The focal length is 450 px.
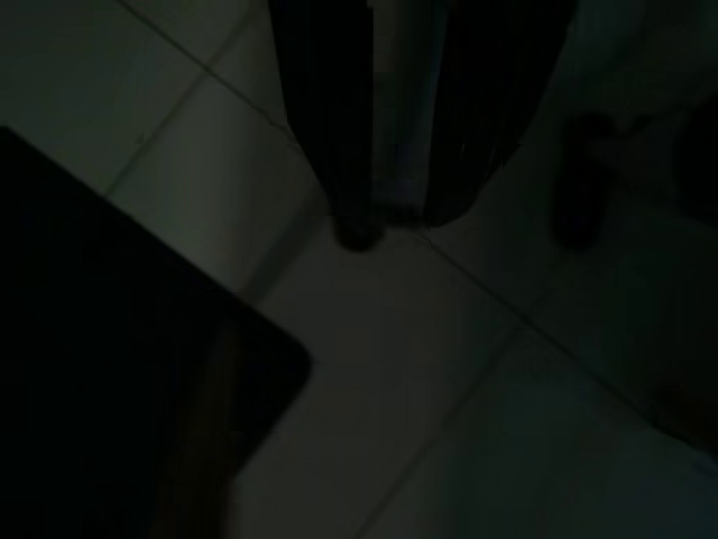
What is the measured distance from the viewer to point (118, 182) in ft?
2.18

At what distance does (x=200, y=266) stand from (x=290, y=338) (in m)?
0.17

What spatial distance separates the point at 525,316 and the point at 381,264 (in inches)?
9.12

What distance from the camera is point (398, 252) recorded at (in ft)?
2.20

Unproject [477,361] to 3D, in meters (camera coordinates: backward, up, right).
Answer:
(-0.678, -0.127, 0.179)

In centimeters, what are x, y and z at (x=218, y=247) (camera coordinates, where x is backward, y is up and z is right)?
(-67.2, 4.6, -21.4)

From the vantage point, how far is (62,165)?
66.4 cm

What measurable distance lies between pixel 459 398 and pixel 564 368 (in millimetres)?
168

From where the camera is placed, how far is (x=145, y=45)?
653 mm

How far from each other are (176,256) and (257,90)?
0.28m

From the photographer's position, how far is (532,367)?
0.68 metres

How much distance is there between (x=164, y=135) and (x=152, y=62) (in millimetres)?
109

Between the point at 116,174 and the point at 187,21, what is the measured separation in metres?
0.25

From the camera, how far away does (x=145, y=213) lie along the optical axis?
26.30 inches

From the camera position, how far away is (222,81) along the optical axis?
2.151ft

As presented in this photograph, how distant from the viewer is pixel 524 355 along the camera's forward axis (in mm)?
677

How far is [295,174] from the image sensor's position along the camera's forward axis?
0.67 m

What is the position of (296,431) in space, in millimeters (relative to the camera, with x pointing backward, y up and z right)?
(-688, -239, -98)
